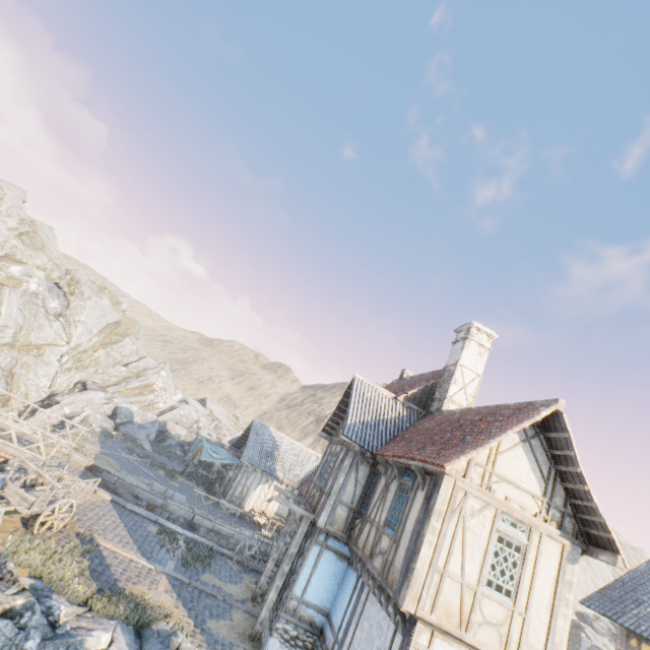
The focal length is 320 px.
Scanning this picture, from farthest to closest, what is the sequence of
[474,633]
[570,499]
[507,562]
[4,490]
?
[4,490] > [570,499] > [507,562] > [474,633]

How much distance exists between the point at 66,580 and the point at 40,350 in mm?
29217

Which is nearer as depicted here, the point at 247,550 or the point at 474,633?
the point at 474,633

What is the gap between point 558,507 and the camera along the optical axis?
8.63 m

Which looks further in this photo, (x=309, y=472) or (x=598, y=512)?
(x=309, y=472)

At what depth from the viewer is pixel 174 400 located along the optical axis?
124ft

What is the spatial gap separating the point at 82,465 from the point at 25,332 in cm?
1908

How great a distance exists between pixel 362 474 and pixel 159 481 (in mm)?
16424

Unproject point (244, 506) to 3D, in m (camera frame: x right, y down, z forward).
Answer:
(-6.09, 13.67, 24.50)

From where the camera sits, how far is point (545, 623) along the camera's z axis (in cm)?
766

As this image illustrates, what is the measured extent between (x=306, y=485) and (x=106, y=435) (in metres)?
16.3

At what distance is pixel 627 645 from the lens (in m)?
11.3

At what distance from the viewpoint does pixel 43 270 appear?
108 feet

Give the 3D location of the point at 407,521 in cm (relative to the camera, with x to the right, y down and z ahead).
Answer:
(217, 515, 852)

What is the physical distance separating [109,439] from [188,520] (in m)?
11.1

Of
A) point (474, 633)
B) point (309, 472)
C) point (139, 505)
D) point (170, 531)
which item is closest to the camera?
point (474, 633)

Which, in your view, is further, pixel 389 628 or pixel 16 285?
pixel 16 285

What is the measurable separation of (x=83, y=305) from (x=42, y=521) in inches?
1192

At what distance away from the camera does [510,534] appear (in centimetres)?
808

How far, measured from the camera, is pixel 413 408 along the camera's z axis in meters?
15.4

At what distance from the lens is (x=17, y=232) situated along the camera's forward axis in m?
30.9

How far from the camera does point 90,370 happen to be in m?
33.9

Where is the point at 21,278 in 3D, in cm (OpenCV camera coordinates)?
(-2814, -429, 3017)
